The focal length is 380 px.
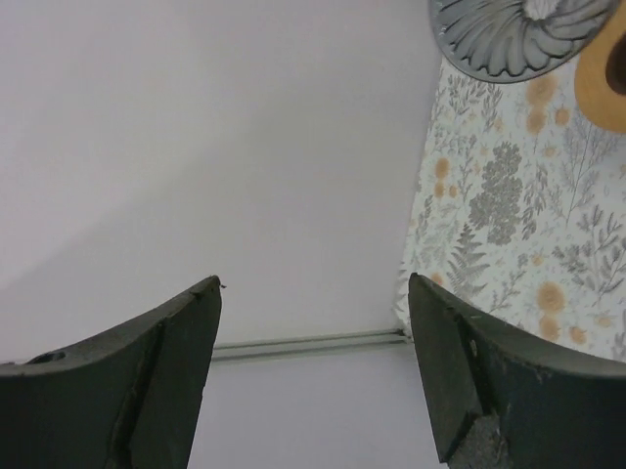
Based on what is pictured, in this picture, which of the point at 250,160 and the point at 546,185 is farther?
the point at 250,160

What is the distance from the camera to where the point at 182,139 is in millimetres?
615

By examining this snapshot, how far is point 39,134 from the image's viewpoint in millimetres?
555

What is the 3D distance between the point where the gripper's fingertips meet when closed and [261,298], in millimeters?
622

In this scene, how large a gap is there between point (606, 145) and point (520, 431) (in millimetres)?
485

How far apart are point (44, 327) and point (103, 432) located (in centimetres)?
72.7

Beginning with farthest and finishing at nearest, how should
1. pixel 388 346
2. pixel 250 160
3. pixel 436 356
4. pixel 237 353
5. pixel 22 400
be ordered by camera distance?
pixel 388 346 → pixel 237 353 → pixel 250 160 → pixel 436 356 → pixel 22 400

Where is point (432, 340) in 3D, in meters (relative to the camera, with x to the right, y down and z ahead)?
(0.035, 0.032, 0.118)

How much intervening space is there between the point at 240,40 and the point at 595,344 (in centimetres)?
64.1

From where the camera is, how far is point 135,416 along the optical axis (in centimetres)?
7.9

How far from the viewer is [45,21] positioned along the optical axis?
516mm

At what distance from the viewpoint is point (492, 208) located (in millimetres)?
591

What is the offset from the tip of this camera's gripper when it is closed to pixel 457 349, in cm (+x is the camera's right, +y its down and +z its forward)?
(3.7, 1.0, -5.1)

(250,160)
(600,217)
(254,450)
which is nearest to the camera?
(600,217)

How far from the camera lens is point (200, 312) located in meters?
0.122

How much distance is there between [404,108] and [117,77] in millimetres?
487

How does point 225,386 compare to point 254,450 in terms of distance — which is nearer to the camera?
point 254,450

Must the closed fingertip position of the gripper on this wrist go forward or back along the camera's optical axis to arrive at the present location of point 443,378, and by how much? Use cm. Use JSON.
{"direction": "back", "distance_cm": 4.0}

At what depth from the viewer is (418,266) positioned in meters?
0.775

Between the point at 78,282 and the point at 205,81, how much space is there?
1.294 feet

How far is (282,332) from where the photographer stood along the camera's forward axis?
79.3cm

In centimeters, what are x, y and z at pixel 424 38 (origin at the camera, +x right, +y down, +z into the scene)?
(19.3, -35.8, 69.1)

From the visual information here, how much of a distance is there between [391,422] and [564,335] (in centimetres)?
31.1

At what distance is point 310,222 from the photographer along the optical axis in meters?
0.735

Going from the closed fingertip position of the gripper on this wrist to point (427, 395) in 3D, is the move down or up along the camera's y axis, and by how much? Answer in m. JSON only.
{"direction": "down", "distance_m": 0.032}

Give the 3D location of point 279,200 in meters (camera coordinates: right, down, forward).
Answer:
(-0.072, -0.064, 0.701)

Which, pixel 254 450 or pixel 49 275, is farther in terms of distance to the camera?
pixel 49 275
